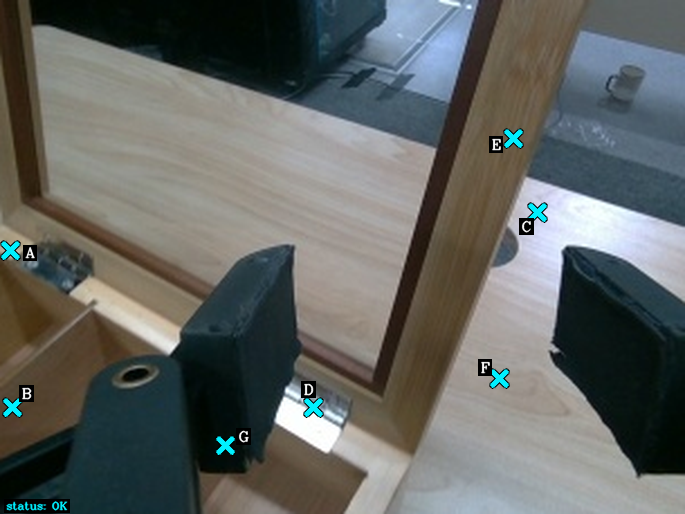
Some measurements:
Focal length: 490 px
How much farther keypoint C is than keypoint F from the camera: 3.4 in.
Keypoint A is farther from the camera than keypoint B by 1.5 in.
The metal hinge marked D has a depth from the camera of 7.3 in.
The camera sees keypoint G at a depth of 2.9 in.
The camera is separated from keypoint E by 4.7 in.
